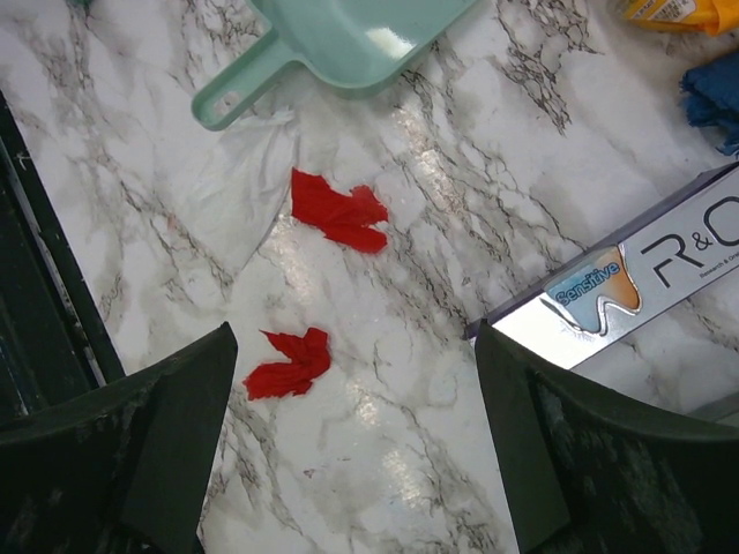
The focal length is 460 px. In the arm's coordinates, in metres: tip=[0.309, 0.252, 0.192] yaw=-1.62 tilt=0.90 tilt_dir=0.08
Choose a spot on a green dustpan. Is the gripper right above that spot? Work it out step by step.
Green dustpan: at (355, 43)
Where the gripper would land: (403, 311)
Gap right in the picture ≈ -0.032 m
Gap up in the picture ≈ 0.195 m
Picture right, in the arm's axes = (cos(yaw), sin(yaw)) = (cos(-1.62), sin(-1.62)) = (-0.049, -0.999)
Picture up, in the arm's axes = (-sin(yaw), cos(yaw)) = (0.999, -0.049)
Move = gap right * picture right + gap up * picture up = -0.032 * (-0.049, -0.999) + 0.195 * (0.999, -0.049) = (0.196, 0.022) m
Goal = tip + move = (0.309, 0.252) + (0.196, 0.022) = (0.505, 0.274) m
Distance to move = sqrt(0.196^2 + 0.022^2) = 0.197 m
Lined up (within 0.02 m)? 0.197 >= 0.02, so no
